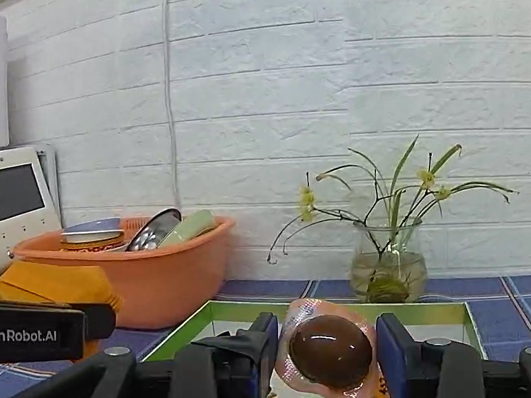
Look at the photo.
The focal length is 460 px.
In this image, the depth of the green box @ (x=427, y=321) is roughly forty-four centimetres.
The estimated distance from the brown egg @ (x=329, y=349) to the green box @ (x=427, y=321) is thirty-three centimetres.
